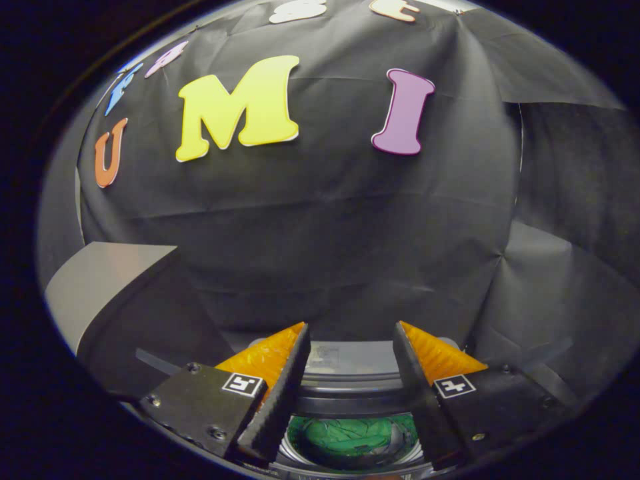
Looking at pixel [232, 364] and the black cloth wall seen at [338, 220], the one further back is the black cloth wall seen at [338, 220].
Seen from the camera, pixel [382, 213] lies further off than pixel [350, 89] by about eighteen centimetres.
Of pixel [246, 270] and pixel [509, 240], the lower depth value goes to pixel [509, 240].
